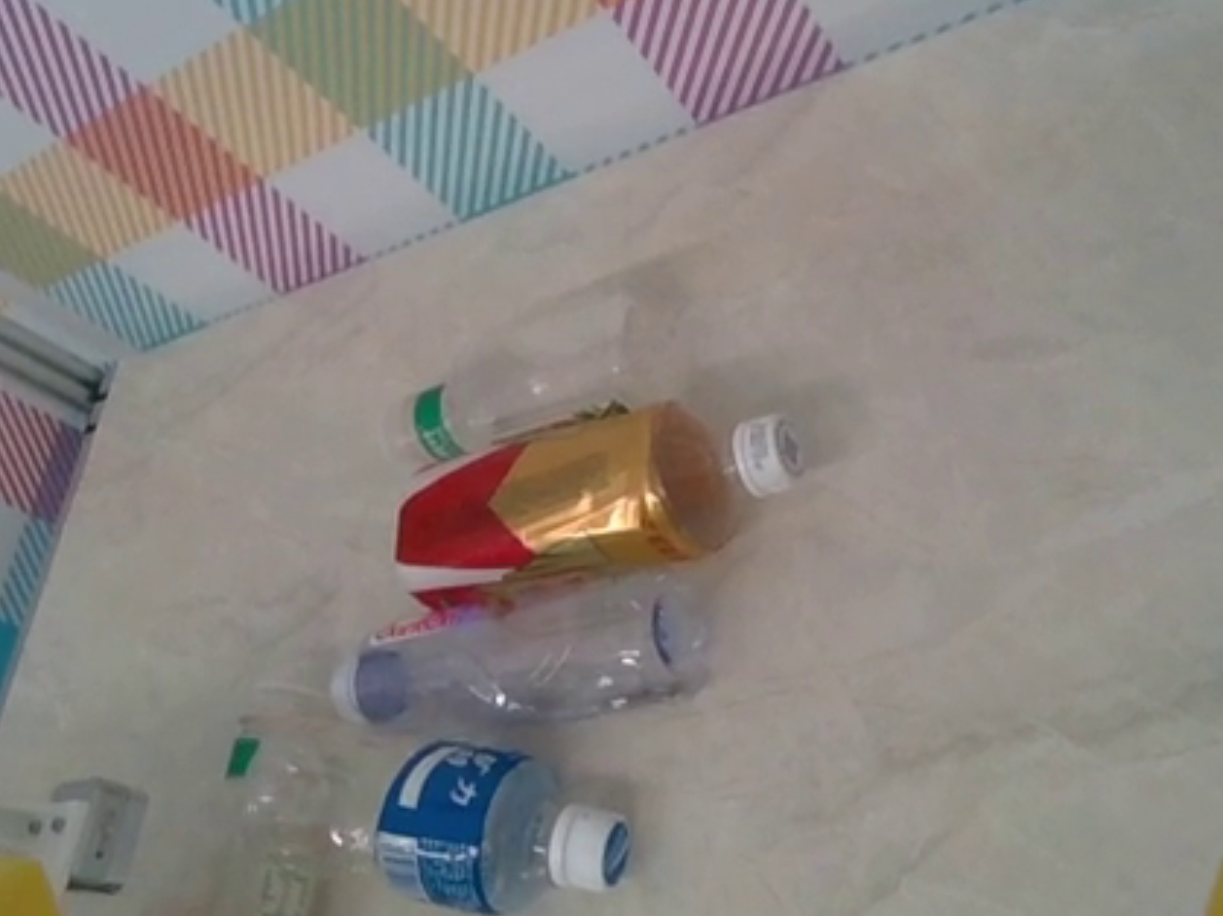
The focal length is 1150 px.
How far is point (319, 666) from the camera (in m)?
0.607
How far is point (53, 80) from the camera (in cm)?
65.5
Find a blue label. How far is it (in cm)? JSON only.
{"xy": [433, 818], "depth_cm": 43.6}
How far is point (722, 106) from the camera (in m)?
0.614
